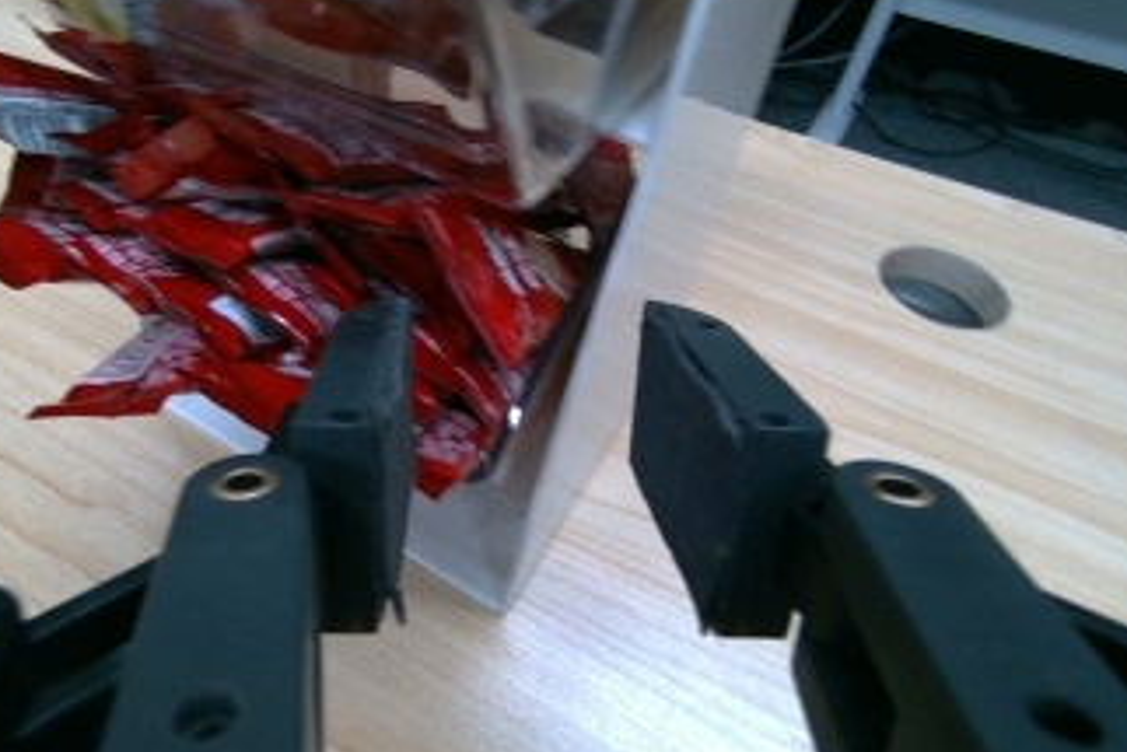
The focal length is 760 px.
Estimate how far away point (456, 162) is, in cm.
11.5
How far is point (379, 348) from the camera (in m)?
0.09
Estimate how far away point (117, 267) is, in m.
0.15
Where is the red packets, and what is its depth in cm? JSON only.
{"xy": [250, 236], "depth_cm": 14.4}
